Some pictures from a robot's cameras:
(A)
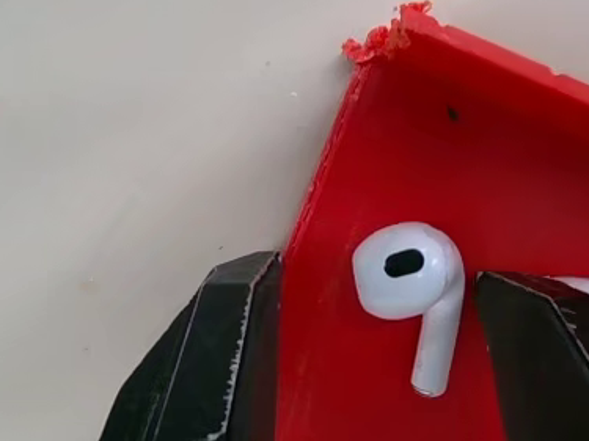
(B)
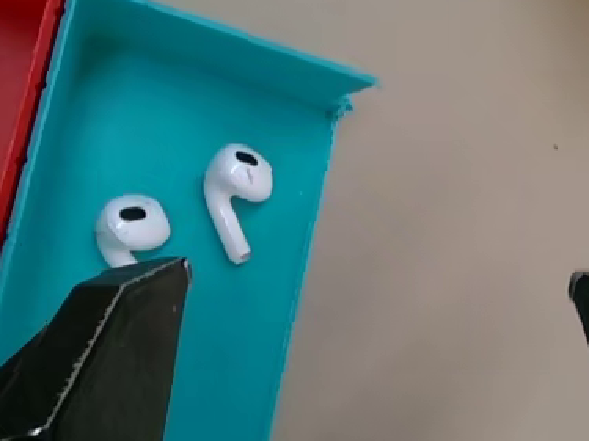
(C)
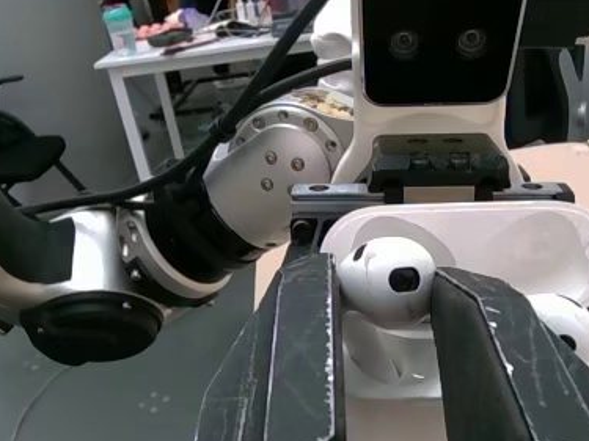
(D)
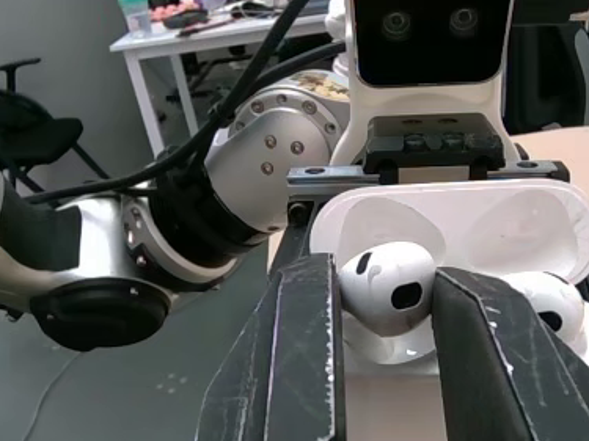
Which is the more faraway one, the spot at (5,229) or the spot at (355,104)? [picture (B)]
the spot at (355,104)

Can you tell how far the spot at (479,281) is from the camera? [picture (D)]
about 8.7 centimetres

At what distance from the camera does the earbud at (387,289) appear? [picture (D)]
about 9.6 centimetres

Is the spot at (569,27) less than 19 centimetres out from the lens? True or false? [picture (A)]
true

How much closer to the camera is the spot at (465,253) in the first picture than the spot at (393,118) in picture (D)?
7.3 centimetres

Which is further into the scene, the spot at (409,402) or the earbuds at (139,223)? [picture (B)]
the spot at (409,402)

